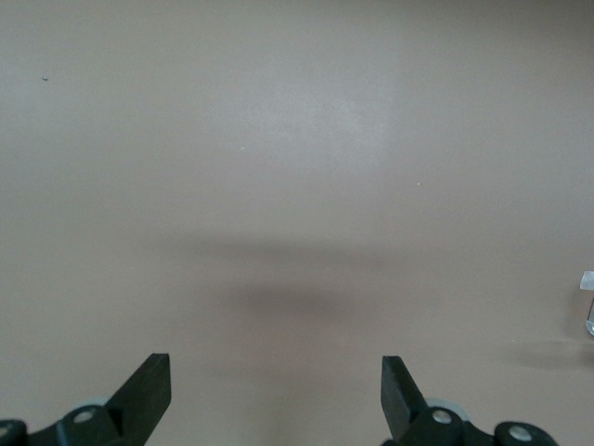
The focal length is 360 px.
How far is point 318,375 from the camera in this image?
59.6cm

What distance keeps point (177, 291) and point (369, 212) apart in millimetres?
330

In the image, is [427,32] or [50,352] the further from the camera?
[50,352]

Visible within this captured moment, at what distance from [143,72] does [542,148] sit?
609 mm

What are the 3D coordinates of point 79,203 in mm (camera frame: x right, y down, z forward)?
(-345, -38, 558)

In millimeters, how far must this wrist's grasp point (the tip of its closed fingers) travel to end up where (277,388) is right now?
484

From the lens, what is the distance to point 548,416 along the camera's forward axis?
60.3 centimetres

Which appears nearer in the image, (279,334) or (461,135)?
(461,135)

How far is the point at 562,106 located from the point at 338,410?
1.941ft

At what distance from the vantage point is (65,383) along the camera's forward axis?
0.601 m

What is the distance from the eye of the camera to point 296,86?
0.530 meters

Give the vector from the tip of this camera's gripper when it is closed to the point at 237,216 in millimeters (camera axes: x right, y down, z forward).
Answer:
(-87, -78, 395)

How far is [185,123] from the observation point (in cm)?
54.0

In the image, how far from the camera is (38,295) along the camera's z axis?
580mm

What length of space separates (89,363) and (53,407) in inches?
4.10

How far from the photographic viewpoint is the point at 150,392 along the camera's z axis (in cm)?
13.2

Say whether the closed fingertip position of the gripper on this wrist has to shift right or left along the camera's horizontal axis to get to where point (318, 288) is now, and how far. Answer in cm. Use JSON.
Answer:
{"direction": "right", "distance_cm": 4.0}

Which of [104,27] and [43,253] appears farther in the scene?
[43,253]

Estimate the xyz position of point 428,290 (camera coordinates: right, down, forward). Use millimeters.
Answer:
(205, 101, 573)

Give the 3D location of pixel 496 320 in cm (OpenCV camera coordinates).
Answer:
(31.8, 15.1, 57.9)

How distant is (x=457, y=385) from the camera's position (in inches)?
23.47

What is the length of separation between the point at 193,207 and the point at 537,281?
557 mm

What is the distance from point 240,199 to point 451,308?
0.379 metres

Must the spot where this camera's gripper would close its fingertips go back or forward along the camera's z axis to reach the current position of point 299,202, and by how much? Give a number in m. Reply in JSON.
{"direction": "forward", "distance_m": 0.391}

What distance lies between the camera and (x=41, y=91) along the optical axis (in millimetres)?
535
